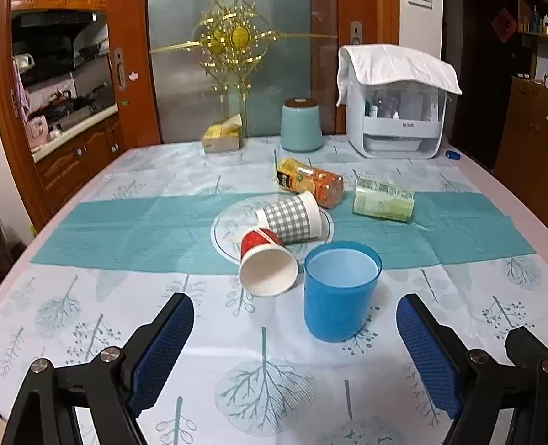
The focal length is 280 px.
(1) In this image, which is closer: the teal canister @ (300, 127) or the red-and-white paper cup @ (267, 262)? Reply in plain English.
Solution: Comparing the teal canister @ (300, 127) and the red-and-white paper cup @ (267, 262), the smaller distance from the camera belongs to the red-and-white paper cup.
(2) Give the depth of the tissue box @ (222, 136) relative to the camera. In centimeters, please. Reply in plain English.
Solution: The distance between the camera and the tissue box @ (222, 136) comes out to 75.3cm.
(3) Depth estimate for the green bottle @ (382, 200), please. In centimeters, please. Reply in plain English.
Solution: The depth of the green bottle @ (382, 200) is 44.1cm.
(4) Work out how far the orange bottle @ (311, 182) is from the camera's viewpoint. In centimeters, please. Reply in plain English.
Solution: Along the camera's viewing axis, the orange bottle @ (311, 182) is 49.5cm out.
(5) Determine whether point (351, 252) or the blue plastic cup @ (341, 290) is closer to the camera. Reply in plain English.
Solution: Looking at point (351, 252) and the blue plastic cup @ (341, 290), the camera sits closer to the blue plastic cup @ (341, 290).
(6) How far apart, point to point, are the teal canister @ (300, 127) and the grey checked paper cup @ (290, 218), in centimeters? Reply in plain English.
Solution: The 3D distance between the teal canister @ (300, 127) and the grey checked paper cup @ (290, 218) comes to 39.3cm.
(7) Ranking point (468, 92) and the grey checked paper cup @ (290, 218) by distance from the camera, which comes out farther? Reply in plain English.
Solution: From the camera's viewpoint, the farther of point (468, 92) and the grey checked paper cup @ (290, 218) is point (468, 92).
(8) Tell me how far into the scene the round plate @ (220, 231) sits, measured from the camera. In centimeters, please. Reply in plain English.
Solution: The camera sees the round plate @ (220, 231) at a depth of 46.7cm.
